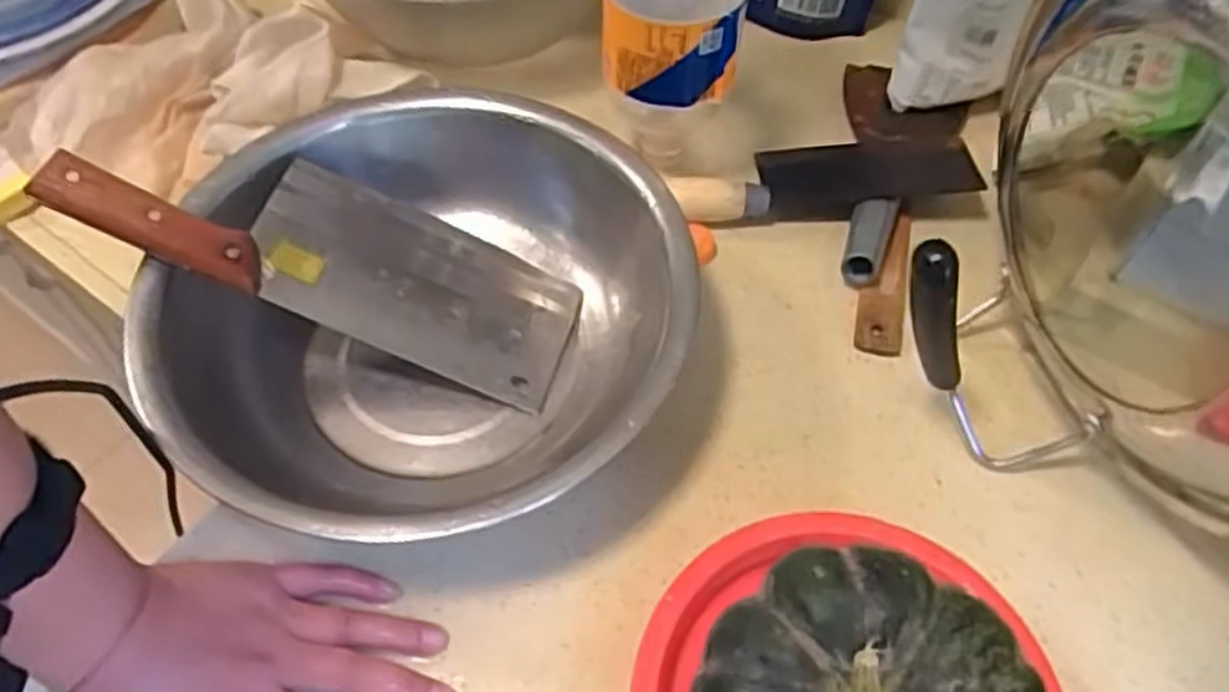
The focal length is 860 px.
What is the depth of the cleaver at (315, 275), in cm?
49.4
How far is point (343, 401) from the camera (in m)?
0.451
